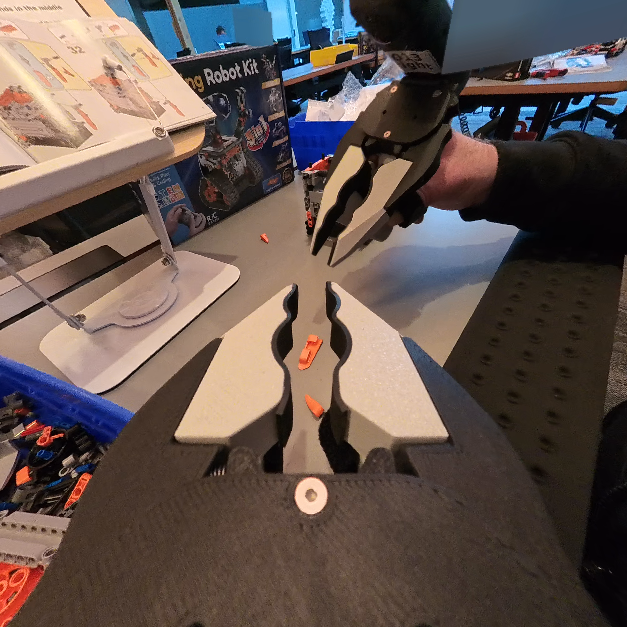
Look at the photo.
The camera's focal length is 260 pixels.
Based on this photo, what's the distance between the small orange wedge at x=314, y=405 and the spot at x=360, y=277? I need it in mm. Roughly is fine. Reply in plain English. 180 mm or so.
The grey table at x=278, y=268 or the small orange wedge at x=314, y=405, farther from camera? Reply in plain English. The more distant is the grey table.
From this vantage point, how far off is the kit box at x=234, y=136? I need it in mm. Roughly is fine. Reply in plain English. Approximately 457 mm.
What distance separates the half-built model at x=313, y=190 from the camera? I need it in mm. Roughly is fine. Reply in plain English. Around 371 mm.
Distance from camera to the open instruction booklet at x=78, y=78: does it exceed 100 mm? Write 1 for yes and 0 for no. 1
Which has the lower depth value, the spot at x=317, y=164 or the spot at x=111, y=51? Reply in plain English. Closer: the spot at x=111, y=51
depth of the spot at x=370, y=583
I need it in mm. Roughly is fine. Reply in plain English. 40 mm from the camera.
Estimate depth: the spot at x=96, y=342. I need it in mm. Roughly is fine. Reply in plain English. Looks like 316 mm.
